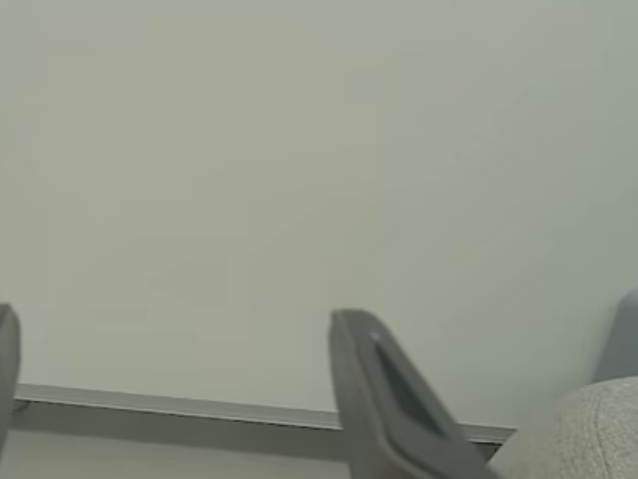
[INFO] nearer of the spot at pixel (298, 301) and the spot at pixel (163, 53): the spot at pixel (163, 53)
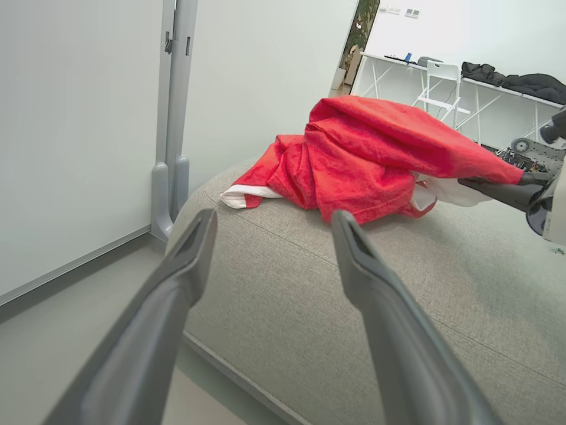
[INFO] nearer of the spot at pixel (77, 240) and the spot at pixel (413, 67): the spot at pixel (77, 240)
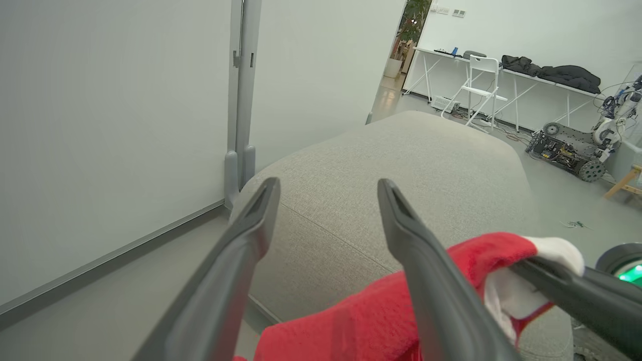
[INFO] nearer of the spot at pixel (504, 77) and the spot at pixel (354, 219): the spot at pixel (354, 219)
